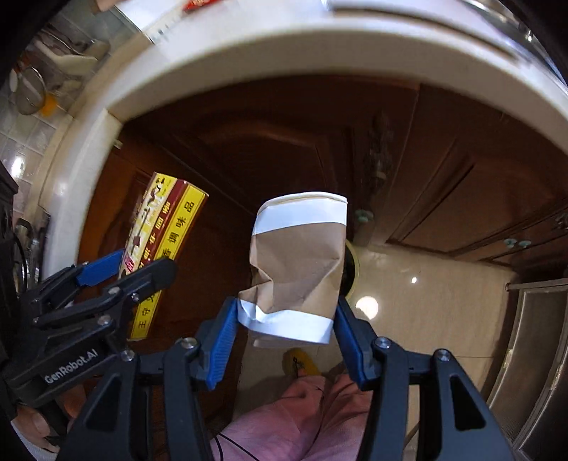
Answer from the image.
<question>From the camera's point of view, is the point at (x=323, y=327) or the point at (x=138, y=127) farther away?</question>
<answer>The point at (x=138, y=127) is the farther one.</answer>
<question>How far is the point at (x=369, y=268) to the point at (x=310, y=259), in mm?</question>
<answer>647 mm</answer>
<question>Say whether the point at (x=451, y=345) is located less than 300 mm from the camera that shot this.</question>
<answer>No.</answer>
<question>Camera distance of the point at (x=310, y=259), in mm?</question>
<answer>About 105 mm from the camera.</answer>
